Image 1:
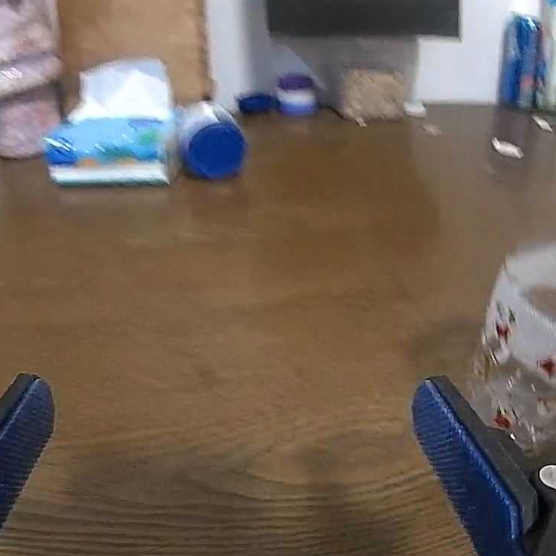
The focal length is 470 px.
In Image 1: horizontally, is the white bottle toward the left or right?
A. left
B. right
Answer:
B.
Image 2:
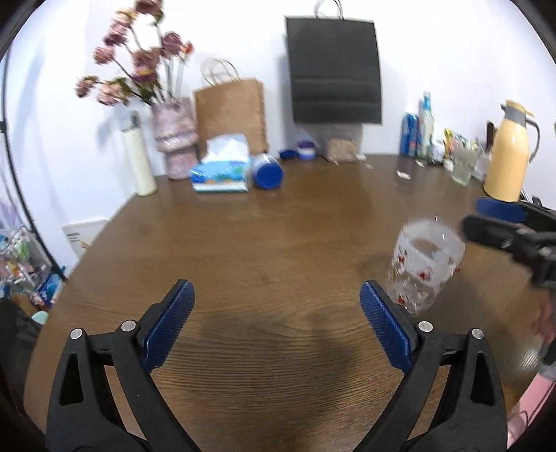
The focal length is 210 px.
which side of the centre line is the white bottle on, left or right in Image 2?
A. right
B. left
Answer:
A.
